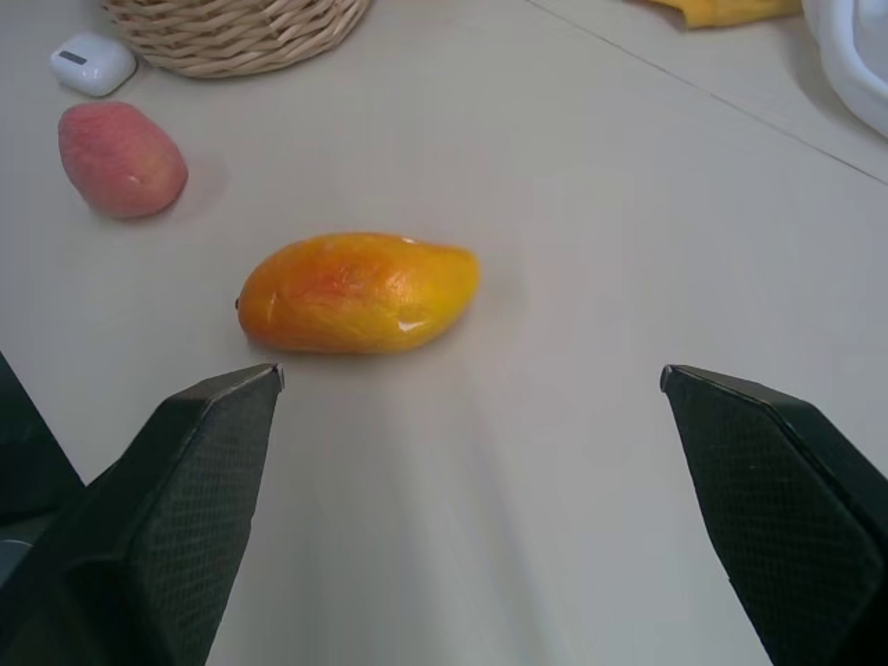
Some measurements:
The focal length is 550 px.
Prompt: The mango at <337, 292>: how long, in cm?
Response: 10.1

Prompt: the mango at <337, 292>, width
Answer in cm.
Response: 5.1

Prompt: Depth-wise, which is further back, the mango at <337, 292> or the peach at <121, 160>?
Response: peach

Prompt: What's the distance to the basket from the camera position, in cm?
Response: 33.2

